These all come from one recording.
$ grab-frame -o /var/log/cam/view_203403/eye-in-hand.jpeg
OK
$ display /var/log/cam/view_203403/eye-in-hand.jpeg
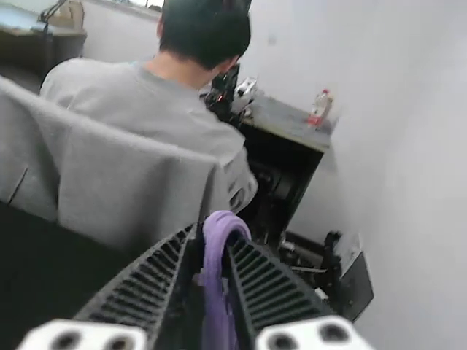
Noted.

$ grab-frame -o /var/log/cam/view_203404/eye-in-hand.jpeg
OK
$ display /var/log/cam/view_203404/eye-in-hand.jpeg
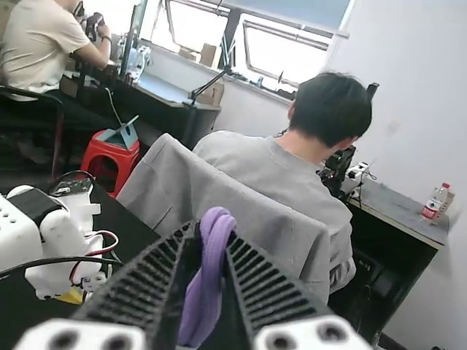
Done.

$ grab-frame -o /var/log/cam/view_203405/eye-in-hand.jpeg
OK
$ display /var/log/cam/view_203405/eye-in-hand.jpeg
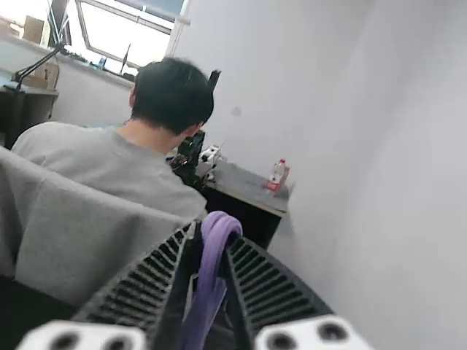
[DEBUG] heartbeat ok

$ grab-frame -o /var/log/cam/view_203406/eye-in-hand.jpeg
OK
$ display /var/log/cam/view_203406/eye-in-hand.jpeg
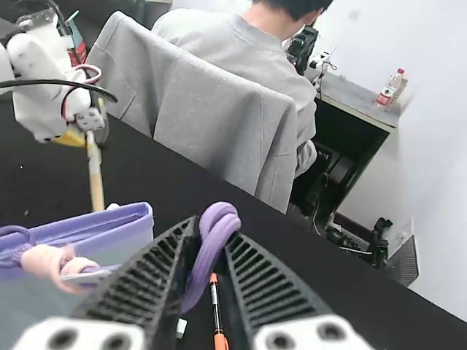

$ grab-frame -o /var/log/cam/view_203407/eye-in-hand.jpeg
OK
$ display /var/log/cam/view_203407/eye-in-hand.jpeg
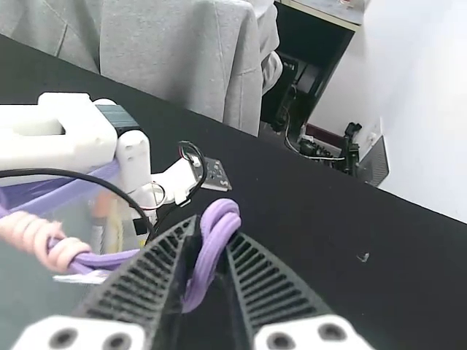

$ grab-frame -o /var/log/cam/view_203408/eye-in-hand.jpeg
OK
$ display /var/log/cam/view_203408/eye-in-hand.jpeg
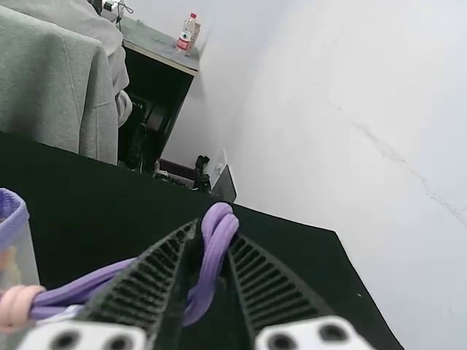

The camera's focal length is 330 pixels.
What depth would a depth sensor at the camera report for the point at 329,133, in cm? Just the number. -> 100.5
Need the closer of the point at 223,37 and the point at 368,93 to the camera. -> point at 368,93
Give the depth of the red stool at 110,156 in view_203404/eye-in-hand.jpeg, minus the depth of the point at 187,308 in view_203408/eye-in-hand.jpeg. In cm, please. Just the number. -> 172.7
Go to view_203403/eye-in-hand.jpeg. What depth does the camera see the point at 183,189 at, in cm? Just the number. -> 60.2
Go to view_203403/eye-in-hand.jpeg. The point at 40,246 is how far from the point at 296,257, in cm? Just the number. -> 165.6
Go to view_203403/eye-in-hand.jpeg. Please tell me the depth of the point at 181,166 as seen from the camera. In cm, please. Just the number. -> 58.5
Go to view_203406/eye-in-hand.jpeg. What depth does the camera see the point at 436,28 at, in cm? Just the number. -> 170.0
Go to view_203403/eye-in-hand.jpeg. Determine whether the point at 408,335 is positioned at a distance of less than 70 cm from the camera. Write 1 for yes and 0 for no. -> 0
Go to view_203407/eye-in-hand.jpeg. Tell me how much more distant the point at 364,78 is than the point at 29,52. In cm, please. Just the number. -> 121.0
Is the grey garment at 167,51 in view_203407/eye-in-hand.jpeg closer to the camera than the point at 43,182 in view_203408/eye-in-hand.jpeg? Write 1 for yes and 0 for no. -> 0
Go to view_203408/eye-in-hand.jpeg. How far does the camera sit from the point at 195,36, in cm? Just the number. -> 191.9
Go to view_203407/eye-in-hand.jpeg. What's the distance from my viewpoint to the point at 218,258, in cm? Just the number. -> 11.5
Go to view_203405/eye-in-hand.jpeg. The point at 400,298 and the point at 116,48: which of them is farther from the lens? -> point at 116,48
